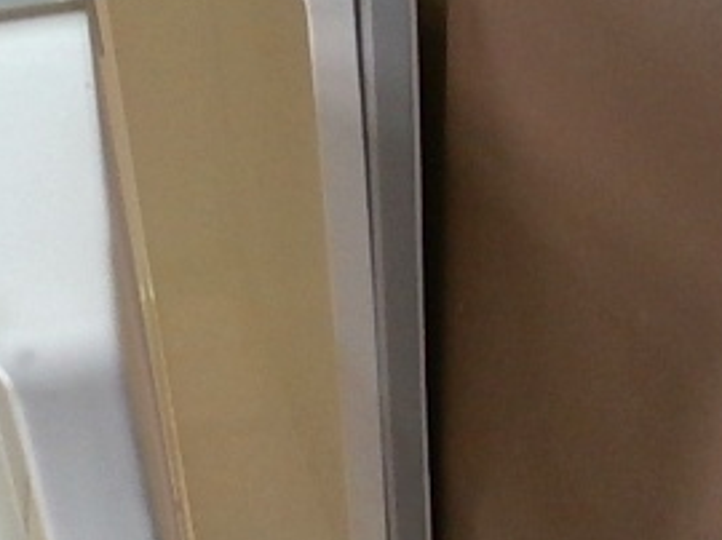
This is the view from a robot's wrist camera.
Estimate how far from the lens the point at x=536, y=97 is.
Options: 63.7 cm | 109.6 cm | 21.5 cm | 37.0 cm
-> 21.5 cm
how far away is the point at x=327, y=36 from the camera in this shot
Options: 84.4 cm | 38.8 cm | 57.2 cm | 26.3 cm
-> 26.3 cm
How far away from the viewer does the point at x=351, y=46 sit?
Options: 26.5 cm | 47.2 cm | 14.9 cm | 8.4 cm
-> 26.5 cm
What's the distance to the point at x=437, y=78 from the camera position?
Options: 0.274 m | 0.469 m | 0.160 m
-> 0.274 m
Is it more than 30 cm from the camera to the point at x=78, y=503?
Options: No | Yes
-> No
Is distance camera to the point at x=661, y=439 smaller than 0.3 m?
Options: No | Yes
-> Yes
